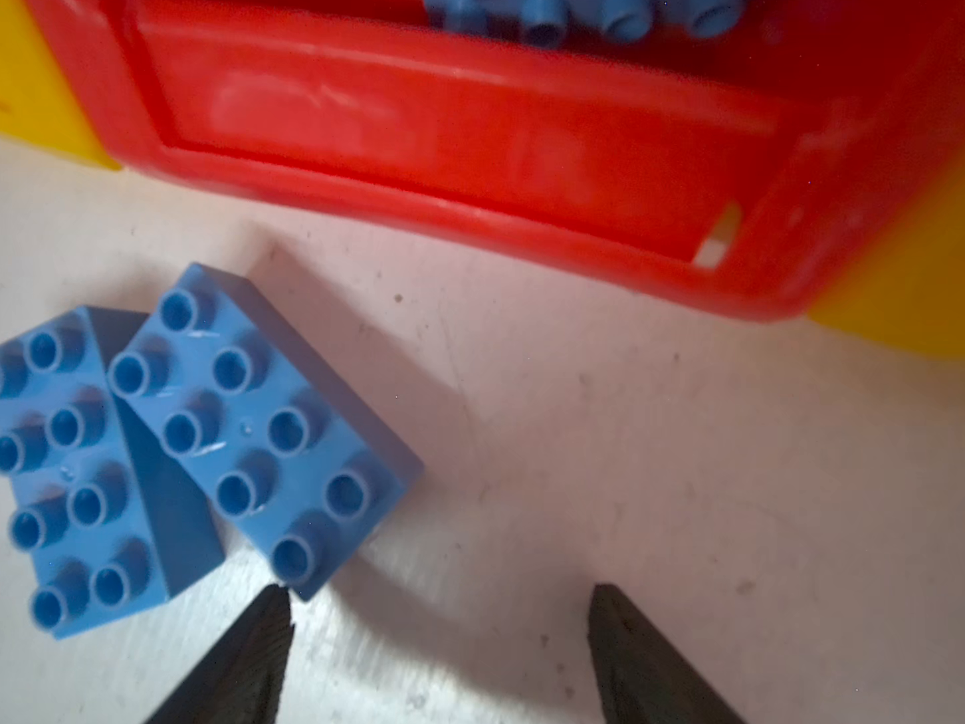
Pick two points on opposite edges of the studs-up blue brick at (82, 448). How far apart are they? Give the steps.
Real span ≈ 6.2 cm
Edge pixels: (42, 326), (136, 611)
Span in pixels = √((136 - 42)² + (611 - 326)²) = 300 px
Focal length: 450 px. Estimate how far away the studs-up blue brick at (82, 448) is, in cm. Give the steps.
Depth = focal length × real span / span in pixels = 450 × 6.2 / 300 = 9.3 cm
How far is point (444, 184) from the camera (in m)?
0.07
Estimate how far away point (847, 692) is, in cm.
9.2
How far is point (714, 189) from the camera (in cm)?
6.2
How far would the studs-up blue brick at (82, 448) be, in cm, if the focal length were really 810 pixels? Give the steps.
Depth = focal length × real span / span in pixels = 810 × 6.2 / 300 = 16.7 cm
